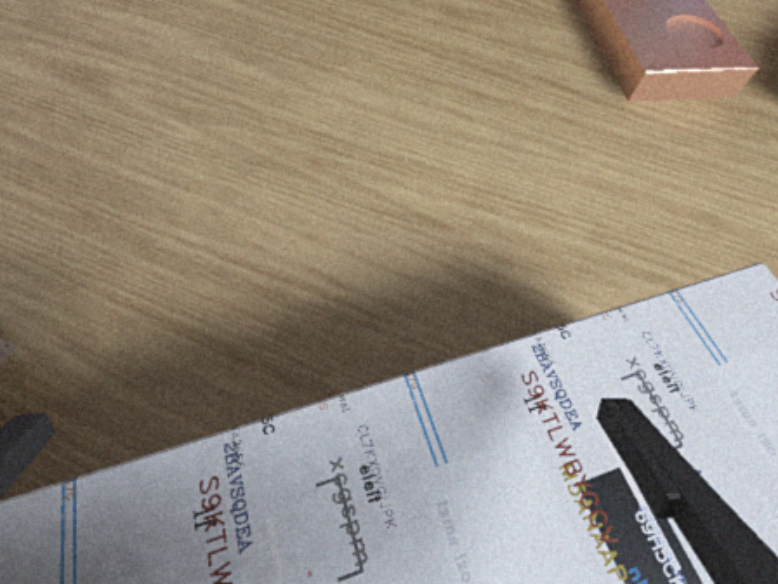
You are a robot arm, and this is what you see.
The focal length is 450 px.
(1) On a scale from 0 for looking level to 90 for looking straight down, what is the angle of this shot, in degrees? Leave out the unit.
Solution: 63
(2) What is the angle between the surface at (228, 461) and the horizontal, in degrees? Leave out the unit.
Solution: 0
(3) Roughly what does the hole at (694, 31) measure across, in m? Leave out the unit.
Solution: 0.035
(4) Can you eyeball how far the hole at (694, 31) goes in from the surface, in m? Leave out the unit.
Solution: 0.003
